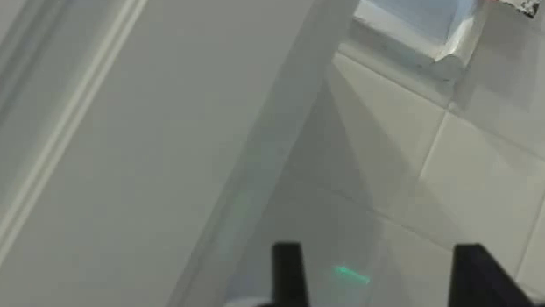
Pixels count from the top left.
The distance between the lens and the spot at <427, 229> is 54.6 centimeters.
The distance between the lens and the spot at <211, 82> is 20.2 centimeters.
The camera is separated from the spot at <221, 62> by 20.4 centimeters.
